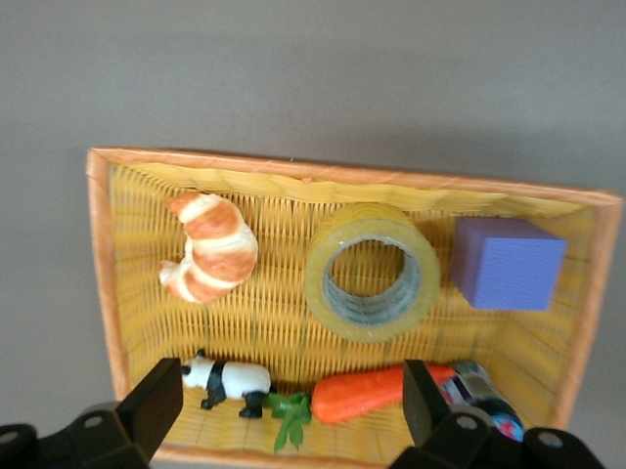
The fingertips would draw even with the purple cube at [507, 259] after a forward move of 0.126 metres.
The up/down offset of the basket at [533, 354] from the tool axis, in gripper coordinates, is 0.060 metres down.
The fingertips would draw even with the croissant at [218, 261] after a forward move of 0.142 metres.
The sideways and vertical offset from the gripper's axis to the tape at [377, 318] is 0.063 metres right and 0.022 metres down.
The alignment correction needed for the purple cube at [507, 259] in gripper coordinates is 0.155 metres right and 0.036 metres up.
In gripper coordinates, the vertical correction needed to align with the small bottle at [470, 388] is 0.089 metres down.
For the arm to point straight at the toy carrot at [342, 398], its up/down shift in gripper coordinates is 0.109 metres down.
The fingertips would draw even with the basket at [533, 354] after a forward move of 0.178 metres.
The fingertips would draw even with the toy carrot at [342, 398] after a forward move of 0.192 metres.
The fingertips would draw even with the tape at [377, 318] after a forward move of 0.167 metres.
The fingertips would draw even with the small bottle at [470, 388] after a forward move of 0.171 metres.
